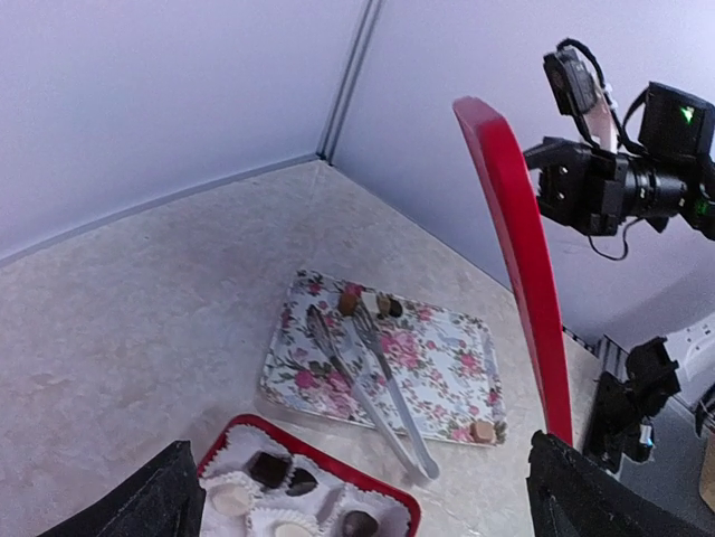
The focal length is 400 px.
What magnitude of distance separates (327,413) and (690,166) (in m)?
0.432

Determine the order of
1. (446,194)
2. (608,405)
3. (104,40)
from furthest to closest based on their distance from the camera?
(446,194) → (608,405) → (104,40)

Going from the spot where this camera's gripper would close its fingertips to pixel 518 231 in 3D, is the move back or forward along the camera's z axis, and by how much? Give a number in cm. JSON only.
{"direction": "forward", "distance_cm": 3.5}

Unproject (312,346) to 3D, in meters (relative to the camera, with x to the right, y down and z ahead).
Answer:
(-0.055, 0.091, 0.462)

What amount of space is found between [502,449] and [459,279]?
312 mm

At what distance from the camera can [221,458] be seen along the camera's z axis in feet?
1.007

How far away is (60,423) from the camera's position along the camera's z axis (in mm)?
286

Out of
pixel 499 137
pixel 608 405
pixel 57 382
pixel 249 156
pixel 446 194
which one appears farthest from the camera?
pixel 446 194

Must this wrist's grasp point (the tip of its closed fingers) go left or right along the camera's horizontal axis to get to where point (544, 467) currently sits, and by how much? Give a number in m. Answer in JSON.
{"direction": "right", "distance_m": 0.046}

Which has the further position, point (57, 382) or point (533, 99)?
point (533, 99)

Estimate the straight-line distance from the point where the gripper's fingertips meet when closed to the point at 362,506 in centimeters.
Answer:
27.6

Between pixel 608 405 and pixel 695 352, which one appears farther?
pixel 608 405

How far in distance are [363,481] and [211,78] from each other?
58.8 centimetres

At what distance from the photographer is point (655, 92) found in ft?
0.835

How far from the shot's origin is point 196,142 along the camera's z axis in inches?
23.71

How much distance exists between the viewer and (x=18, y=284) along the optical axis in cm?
37.2

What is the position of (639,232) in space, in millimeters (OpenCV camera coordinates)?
(498, -66, 576)

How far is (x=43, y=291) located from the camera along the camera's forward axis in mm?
382

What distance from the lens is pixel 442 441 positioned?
41.1 centimetres

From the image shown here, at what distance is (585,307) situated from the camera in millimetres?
688

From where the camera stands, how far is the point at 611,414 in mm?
475

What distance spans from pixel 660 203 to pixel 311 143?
0.728 metres

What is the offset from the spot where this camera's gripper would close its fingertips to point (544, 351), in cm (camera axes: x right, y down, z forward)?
(7.6, -1.6, 5.6)

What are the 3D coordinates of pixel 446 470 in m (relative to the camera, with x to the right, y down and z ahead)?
(0.095, 0.217, 0.384)

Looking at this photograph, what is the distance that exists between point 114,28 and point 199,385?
44.8cm

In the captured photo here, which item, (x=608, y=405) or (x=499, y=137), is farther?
(x=608, y=405)

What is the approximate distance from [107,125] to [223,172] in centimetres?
26.9
